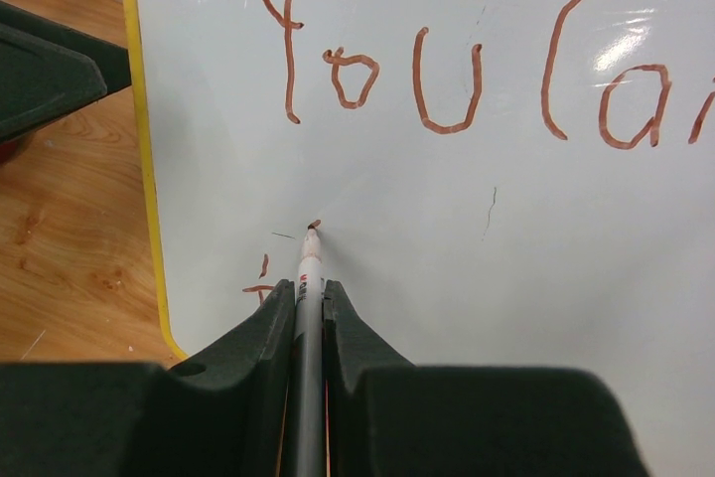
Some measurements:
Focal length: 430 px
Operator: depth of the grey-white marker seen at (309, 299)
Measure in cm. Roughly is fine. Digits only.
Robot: 13
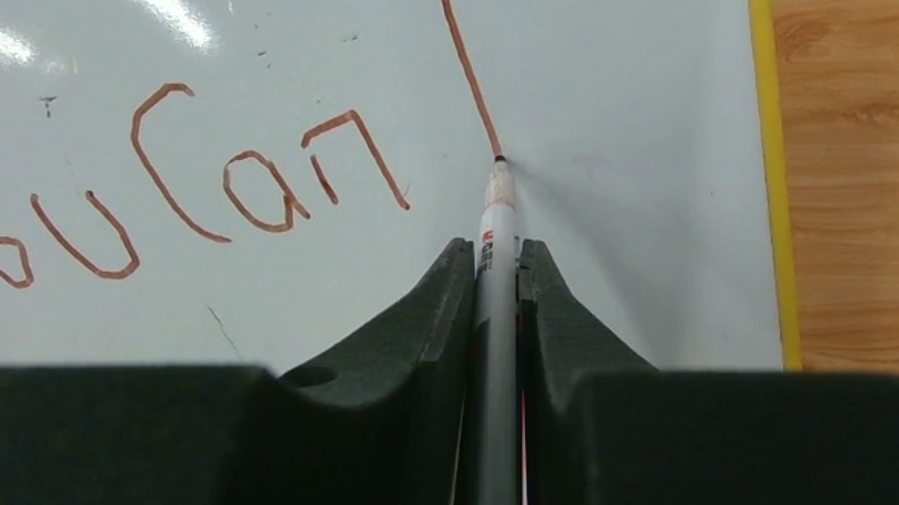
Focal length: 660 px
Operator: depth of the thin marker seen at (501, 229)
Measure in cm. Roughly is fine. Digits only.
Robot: 15
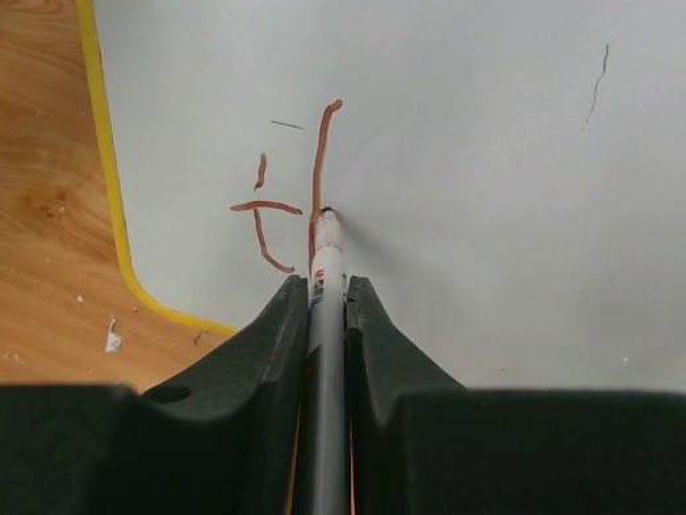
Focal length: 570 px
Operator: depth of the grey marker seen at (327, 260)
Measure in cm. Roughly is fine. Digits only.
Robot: 15
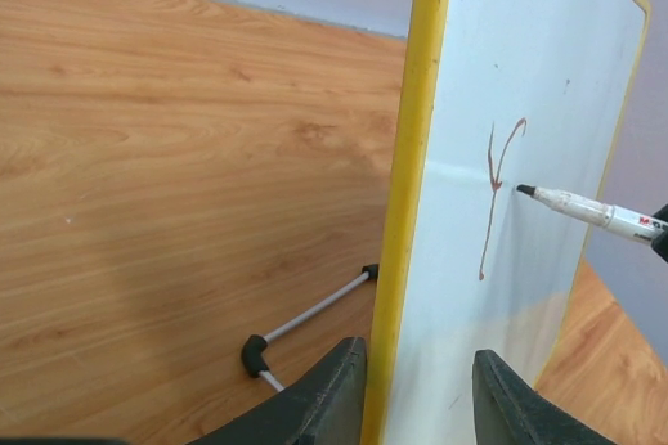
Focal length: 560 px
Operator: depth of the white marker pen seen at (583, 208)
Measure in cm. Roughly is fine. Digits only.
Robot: 20
